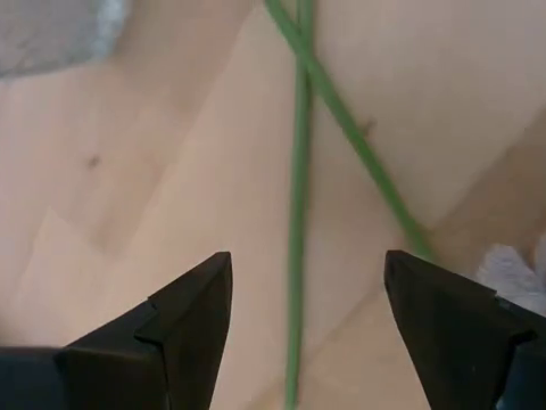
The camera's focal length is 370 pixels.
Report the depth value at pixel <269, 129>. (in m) ~0.136 m
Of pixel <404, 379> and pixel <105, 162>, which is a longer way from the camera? pixel <105, 162>
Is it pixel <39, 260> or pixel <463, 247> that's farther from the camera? pixel <39, 260>
